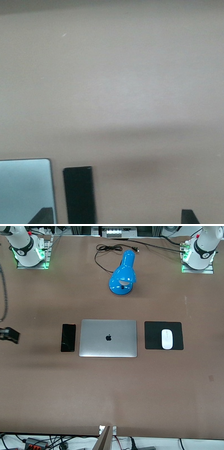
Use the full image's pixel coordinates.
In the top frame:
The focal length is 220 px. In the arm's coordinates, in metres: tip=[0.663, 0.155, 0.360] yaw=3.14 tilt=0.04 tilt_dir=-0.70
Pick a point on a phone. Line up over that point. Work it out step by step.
Phone: pixel (80, 197)
Where the gripper would land: (132, 146)
Gap right in the picture ≈ -0.130 m
Gap up in the picture ≈ -0.125 m
Picture right, in the arm's axes = (cos(yaw), sin(yaw)) = (cos(3.14), sin(3.14)) = (-1.000, 0.002)
Picture up, in the arm's axes = (-sin(yaw), cos(yaw)) = (-0.002, -1.000)
Move = gap right · picture right + gap up · picture up = -0.130 · (-1.000, 0.002) + (-0.125) · (-0.002, -1.000) = (0.130, 0.125) m
New position = tip + move = (0.663, 0.155) + (0.130, 0.125) = (0.793, 0.280) m
Distance to move = √(0.130² + 0.125²) = 0.180 m
Lined up to begin with (within 0.02 m)? 0.180 ≥ 0.02, so no
